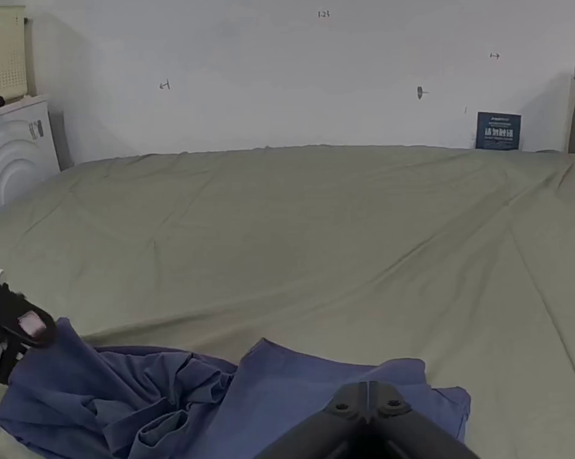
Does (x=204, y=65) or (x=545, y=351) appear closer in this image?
(x=545, y=351)

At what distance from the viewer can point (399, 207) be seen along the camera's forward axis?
0.609 m

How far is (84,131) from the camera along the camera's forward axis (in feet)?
4.753

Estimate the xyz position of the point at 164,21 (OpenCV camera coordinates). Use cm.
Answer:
(-52.2, -80.1, 117.0)

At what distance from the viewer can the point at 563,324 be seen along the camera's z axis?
293 millimetres

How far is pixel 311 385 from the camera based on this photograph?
0.280 metres

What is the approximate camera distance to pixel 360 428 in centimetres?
7.8

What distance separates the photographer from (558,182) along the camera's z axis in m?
0.636

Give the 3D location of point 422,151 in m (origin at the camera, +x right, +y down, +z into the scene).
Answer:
(0.406, -0.245, 0.979)

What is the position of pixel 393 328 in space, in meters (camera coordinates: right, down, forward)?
(0.110, 0.106, 0.344)

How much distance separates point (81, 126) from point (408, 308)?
1.663m

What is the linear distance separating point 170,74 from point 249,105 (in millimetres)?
359

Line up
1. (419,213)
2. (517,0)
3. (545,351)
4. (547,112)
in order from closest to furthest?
1. (545,351)
2. (419,213)
3. (517,0)
4. (547,112)

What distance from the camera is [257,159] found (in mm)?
1031

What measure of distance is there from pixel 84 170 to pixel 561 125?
183.8cm

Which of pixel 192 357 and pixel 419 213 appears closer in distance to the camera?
pixel 192 357

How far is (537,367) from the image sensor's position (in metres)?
0.255

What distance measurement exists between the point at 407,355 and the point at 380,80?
105.2cm

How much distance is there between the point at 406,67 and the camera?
106.9 cm

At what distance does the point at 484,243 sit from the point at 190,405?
0.452m

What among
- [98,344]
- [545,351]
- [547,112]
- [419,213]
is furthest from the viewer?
[547,112]

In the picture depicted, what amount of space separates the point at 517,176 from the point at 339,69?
28.24 inches

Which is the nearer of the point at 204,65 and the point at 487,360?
the point at 487,360
